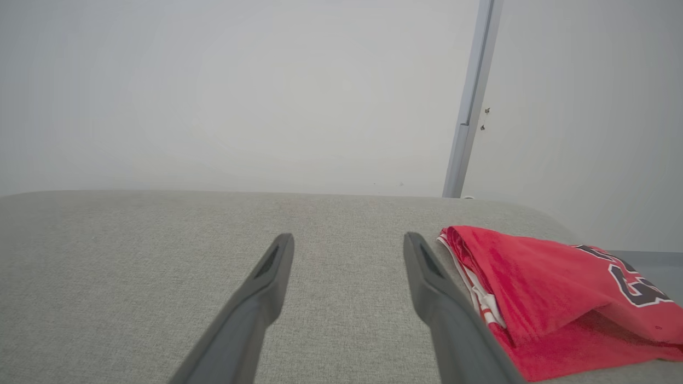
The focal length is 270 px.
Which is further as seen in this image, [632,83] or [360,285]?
[632,83]

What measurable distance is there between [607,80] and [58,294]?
3.425 feet

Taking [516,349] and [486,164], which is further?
[486,164]

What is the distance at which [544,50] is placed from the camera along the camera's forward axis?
584 millimetres

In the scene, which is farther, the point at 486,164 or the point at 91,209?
the point at 486,164

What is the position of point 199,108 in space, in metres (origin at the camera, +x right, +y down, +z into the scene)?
(-0.312, -0.183, 0.591)

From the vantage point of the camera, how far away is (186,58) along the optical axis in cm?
54.3

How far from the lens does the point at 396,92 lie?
1.897 ft

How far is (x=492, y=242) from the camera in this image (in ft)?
0.878

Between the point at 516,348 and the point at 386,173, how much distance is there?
0.478m

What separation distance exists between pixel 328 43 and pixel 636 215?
0.995m

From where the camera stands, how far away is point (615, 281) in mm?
241

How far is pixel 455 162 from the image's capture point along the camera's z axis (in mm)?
683

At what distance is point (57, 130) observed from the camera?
61.0 cm

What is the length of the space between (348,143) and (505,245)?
0.426m

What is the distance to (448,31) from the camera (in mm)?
525

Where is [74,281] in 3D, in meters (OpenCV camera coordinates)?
(-0.283, 0.095, 0.274)
